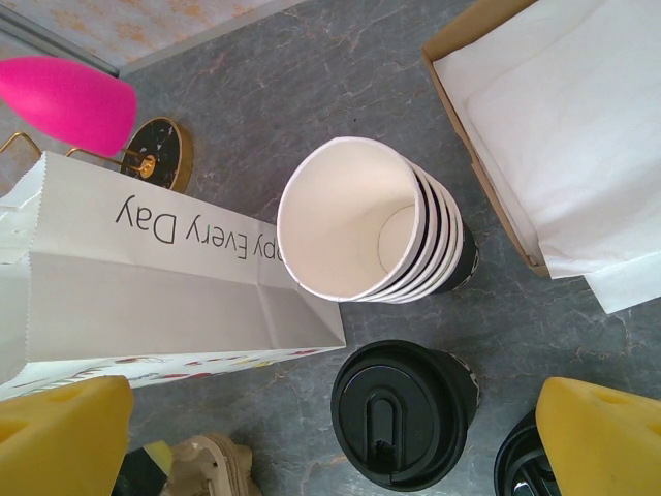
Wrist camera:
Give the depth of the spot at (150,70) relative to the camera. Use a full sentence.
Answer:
Along the camera's viewing axis, the spot at (150,70) is 0.685 metres out.
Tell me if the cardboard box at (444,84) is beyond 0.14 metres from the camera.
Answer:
yes
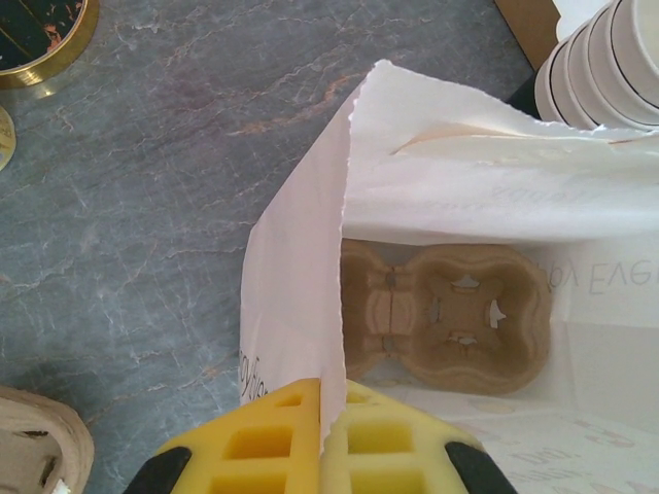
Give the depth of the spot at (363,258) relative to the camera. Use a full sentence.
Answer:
Along the camera's viewing axis, the spot at (363,258) is 0.235 metres out.
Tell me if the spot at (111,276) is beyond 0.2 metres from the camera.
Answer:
yes
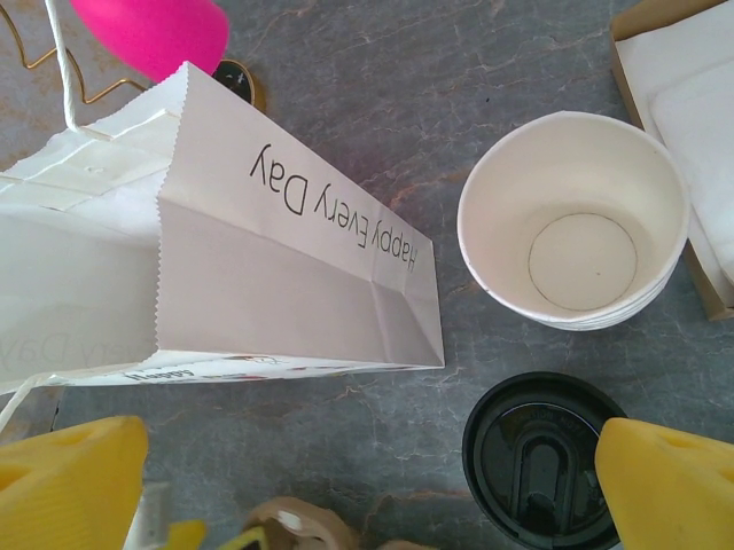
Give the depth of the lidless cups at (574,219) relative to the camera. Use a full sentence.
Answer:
Along the camera's viewing axis, the lidless cups at (574,219) is 0.275 metres out.
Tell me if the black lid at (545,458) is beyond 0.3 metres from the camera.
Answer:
no
